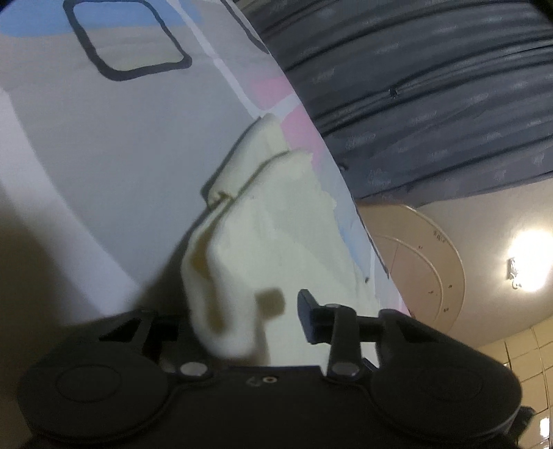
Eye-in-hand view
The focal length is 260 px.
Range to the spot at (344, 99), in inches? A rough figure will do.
42 inches
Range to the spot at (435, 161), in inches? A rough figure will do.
43 inches
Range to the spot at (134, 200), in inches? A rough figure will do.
4 inches
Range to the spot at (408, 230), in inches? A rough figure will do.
54 inches
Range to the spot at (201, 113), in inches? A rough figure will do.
7 inches
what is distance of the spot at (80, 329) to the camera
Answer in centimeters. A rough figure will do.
6 centimeters
